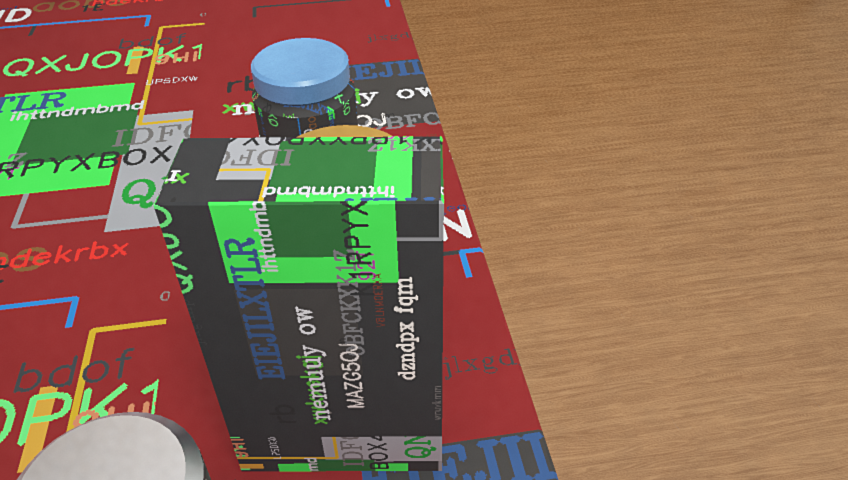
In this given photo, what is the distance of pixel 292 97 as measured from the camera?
1.327 feet

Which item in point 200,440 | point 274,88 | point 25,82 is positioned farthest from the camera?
point 25,82

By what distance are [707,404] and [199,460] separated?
1.38 meters

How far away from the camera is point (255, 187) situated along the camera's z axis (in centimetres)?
24.7

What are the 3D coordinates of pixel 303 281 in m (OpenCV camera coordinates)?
(-0.043, 0.015, 0.265)

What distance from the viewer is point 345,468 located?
34.9 centimetres

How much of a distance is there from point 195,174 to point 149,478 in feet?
0.33

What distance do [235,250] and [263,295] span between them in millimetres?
23

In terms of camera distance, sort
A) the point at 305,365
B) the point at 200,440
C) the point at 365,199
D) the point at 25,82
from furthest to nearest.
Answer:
1. the point at 25,82
2. the point at 200,440
3. the point at 305,365
4. the point at 365,199

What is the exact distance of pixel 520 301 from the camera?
63.99 inches

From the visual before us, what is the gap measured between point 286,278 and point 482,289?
0.20 meters

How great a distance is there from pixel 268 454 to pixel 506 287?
134.2 cm

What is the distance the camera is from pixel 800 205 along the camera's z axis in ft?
6.10

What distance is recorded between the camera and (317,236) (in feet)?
0.82

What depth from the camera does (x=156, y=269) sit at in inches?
17.96

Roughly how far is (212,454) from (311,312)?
0.13m

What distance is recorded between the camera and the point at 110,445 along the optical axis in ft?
0.69

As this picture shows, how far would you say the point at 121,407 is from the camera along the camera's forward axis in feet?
1.25

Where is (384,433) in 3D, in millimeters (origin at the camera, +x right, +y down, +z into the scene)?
(-18, 86, 329)

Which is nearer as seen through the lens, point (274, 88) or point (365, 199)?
point (365, 199)

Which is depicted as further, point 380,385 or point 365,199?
point 380,385

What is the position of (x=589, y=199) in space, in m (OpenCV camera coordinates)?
(0.424, -0.104, 1.888)

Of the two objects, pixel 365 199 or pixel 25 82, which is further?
pixel 25 82
